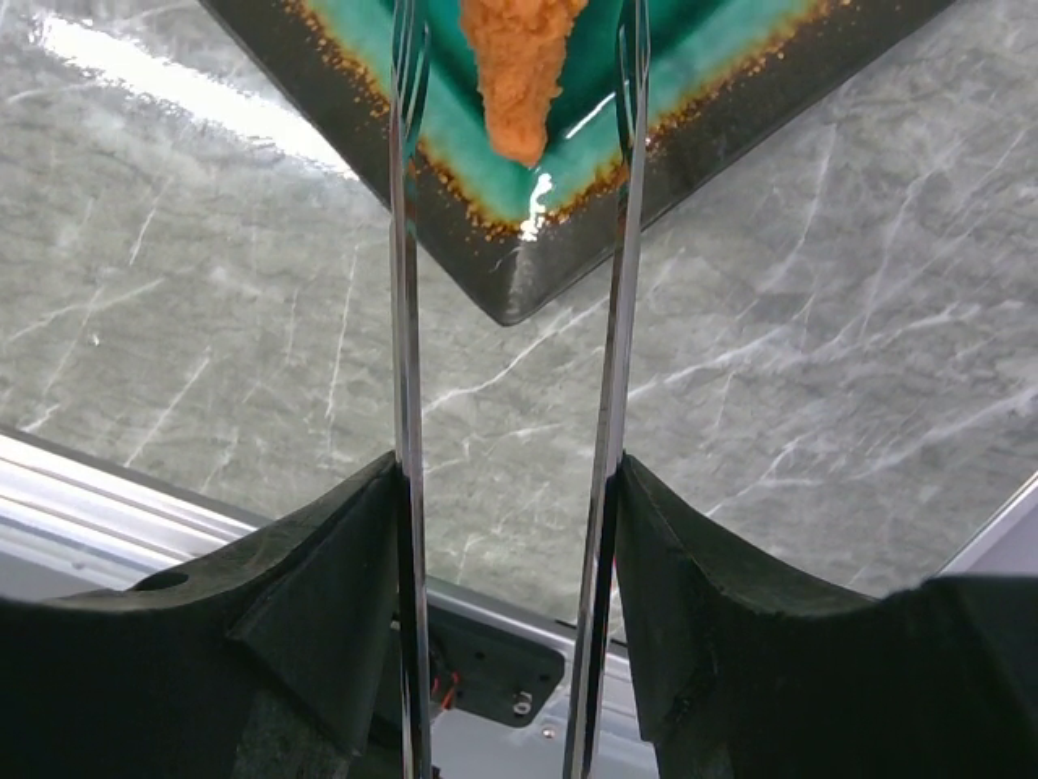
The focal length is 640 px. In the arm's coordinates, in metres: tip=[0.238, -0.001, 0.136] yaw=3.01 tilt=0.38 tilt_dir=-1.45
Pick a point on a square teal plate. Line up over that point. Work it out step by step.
Square teal plate: pixel (513, 231)
Spot straight below the gripper: (546, 304)
Offset right in the image ≈ -0.013 m
Offset up in the image ≈ 0.025 m
Image right, in the arm's axes = (cos(yaw), sin(yaw)) = (cos(3.01), sin(3.01)) = (-0.991, 0.131)
Image up, in the arm's axes = (-sin(yaw), cos(yaw)) = (-0.131, -0.991)
Move = offset right * image right + offset up * image up = -0.013 * (-0.991, 0.131) + 0.025 * (-0.131, -0.991) = (0.010, -0.026) m
Target = tip + move = (0.238, -0.001) + (0.010, -0.026) = (0.248, -0.027) m
Length of the move = sqrt(0.010^2 + (-0.026)^2) = 0.028 m
Lined up to begin with (within 0.02 m)? 0.028 >= 0.02, so no
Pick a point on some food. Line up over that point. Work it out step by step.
Food: pixel (516, 36)
Spot straight below the gripper: (546, 304)
Offset right in the image ≈ -0.009 m
Offset up in the image ≈ 0.088 m
Image right, in the arm's axes = (cos(yaw), sin(yaw)) = (cos(3.01), sin(3.01)) = (-0.991, 0.131)
Image up, in the arm's axes = (-sin(yaw), cos(yaw)) = (-0.131, -0.991)
Move = offset right * image right + offset up * image up = -0.009 * (-0.991, 0.131) + 0.088 * (-0.131, -0.991) = (-0.003, -0.088) m
Target = tip + move = (0.238, -0.001) + (-0.003, -0.088) = (0.235, -0.089) m
Length of the move = sqrt((-0.003)^2 + (-0.088)^2) = 0.088 m
Lined up to begin with (within 0.02 m)? 0.088 >= 0.02, so no
